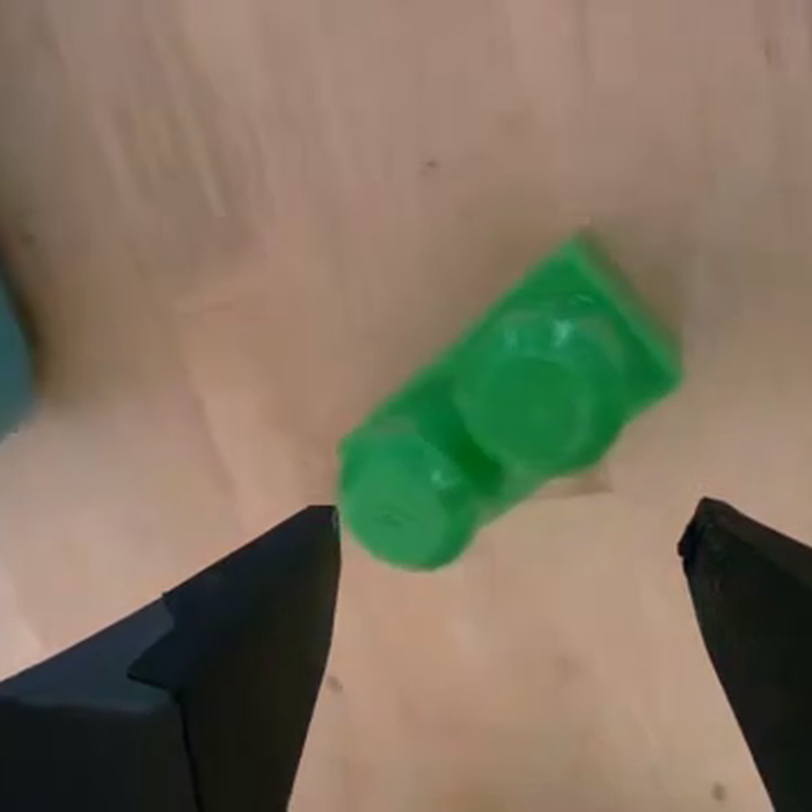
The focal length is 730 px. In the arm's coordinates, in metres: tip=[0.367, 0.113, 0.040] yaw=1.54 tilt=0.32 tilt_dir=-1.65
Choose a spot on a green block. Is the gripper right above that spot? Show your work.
Green block: at (506, 407)
Going straight down, the gripper lands at: (549, 492)
Gap right in the image ≈ -0.006 m
Gap up in the image ≈ 0.019 m
Image right, in the arm's axes = (cos(yaw), sin(yaw)) = (cos(1.54), sin(1.54)) = (0.031, 1.000)
Image up, in the arm's axes = (-sin(yaw), cos(yaw)) = (-1.000, 0.031)
Move = gap right · image right + gap up · image up = -0.006 · (0.031, 1.000) + 0.019 · (-1.000, 0.031) = (-0.019, -0.005) m
Goal = tip + move = (0.367, 0.113) + (-0.019, -0.005) = (0.348, 0.108) m
Length of the move = √((-0.019)² + (-0.005)²) = 0.01965 m
Lined up (within 0.02 m)? 0.01965 < 0.02, so yes
